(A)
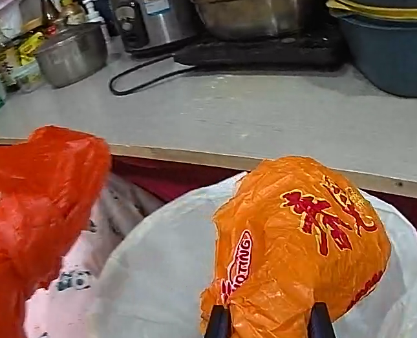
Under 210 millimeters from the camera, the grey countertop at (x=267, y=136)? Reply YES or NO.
NO
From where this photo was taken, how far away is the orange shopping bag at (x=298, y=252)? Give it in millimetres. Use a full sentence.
In camera coordinates, the orange shopping bag at (x=298, y=252) has a depth of 124 millimeters.
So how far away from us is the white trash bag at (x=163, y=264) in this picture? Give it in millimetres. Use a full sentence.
The white trash bag at (x=163, y=264) has a depth from the camera of 371 millimeters.
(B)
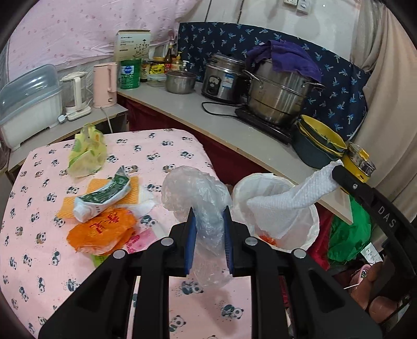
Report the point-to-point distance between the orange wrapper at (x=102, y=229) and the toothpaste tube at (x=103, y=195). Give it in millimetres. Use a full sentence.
The estimated distance from the toothpaste tube at (x=103, y=195) to the orange wrapper at (x=102, y=229) is 69 millimeters.
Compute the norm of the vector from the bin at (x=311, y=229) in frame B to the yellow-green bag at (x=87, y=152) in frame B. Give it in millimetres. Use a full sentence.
A string stretched from the bin at (x=311, y=229) in frame B to the yellow-green bag at (x=87, y=152) in frame B would measure 588 millimeters.
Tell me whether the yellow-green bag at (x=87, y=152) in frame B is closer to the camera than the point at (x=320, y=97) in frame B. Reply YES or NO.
YES
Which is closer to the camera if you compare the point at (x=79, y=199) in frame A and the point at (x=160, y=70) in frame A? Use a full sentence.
From the camera's viewpoint, the closer of the point at (x=79, y=199) in frame A and the point at (x=160, y=70) in frame A is the point at (x=79, y=199) in frame A.
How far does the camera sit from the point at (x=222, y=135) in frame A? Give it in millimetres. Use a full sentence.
The point at (x=222, y=135) in frame A has a depth from the camera of 443 millimeters.
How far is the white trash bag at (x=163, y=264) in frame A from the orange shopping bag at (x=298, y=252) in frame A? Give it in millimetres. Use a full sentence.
The distance of the white trash bag at (x=163, y=264) in frame A from the orange shopping bag at (x=298, y=252) in frame A is about 265 millimeters.
